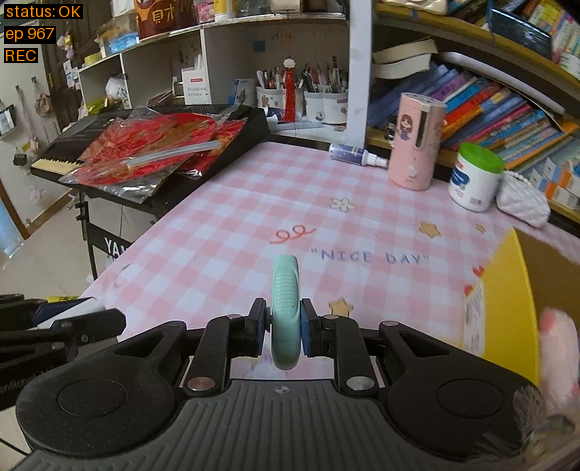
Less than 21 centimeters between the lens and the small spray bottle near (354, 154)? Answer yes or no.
No.
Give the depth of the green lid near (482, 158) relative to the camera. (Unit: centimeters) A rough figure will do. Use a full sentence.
The estimated depth of the green lid near (482, 158) from the camera is 35 centimeters.
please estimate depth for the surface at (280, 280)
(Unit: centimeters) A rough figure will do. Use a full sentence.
Measured from the camera, the surface at (280, 280) is 14 centimeters away.
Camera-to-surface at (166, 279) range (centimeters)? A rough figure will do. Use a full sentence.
The surface at (166, 279) sits 31 centimeters from the camera.
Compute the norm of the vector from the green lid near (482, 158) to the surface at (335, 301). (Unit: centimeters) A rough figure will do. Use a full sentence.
The 3D distance between the green lid near (482, 158) and the surface at (335, 301) comes to 35 centimeters.
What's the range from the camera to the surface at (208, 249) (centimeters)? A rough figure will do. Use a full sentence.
The camera is separated from the surface at (208, 249) by 35 centimeters.
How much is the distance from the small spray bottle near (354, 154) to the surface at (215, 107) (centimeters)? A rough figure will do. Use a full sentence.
The Euclidean distance from the small spray bottle near (354, 154) to the surface at (215, 107) measures 38 centimeters.
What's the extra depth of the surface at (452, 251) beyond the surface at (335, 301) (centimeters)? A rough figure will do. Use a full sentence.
Depth-wise, the surface at (452, 251) exceeds the surface at (335, 301) by 5 centimeters.
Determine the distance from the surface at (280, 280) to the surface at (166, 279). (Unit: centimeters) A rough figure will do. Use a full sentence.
As the crow flies, the surface at (280, 280) to the surface at (166, 279) is 22 centimeters.
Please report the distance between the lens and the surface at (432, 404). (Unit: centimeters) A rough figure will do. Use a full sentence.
The surface at (432, 404) lies at roughly 5 centimeters from the camera.
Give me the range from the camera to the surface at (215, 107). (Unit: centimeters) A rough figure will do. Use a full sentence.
The distance from the camera to the surface at (215, 107) comes out to 63 centimeters.
